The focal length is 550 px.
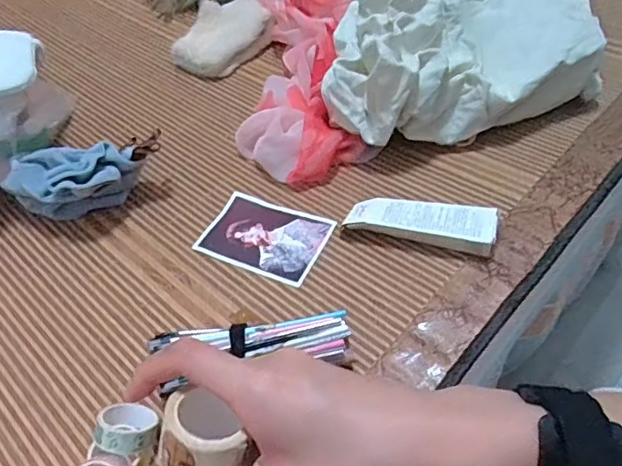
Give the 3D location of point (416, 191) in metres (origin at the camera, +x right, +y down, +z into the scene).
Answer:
(0.098, -0.039, 0.504)

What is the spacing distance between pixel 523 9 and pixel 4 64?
0.527 metres

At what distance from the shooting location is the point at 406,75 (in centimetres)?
46.3

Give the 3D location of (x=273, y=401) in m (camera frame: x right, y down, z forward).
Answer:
(-0.016, 0.073, 0.238)

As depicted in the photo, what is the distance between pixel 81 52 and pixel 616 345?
0.967m

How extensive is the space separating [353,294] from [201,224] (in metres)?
0.161

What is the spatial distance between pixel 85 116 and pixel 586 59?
0.537 meters

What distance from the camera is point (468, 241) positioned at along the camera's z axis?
0.420 meters

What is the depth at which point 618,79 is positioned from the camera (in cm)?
58.2

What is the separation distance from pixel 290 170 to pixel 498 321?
230 mm

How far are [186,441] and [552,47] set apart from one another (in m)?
0.487

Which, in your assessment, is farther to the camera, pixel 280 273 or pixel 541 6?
pixel 541 6

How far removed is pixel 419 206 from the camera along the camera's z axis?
1.479ft

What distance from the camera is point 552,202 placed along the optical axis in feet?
1.516

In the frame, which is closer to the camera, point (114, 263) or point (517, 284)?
point (517, 284)

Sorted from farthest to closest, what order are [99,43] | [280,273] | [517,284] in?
[99,43]
[280,273]
[517,284]

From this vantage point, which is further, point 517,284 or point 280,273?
point 280,273

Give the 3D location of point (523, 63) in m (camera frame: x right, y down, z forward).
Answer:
(0.206, -0.164, 0.526)

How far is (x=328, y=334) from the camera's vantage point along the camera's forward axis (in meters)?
0.370

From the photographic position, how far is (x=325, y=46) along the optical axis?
1.916 feet

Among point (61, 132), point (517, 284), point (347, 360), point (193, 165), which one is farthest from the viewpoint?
point (61, 132)

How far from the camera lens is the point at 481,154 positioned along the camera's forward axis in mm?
525

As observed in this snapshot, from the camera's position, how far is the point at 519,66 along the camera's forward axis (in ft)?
1.725
